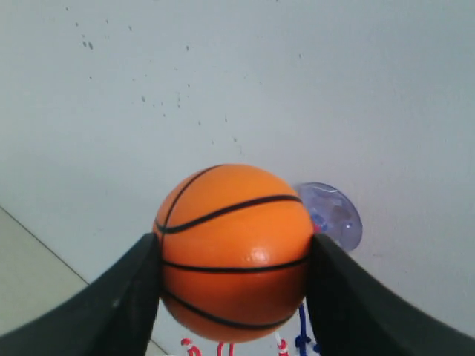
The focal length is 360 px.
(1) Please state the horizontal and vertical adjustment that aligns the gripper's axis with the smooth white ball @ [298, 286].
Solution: not found
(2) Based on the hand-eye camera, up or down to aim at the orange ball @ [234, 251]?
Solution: up
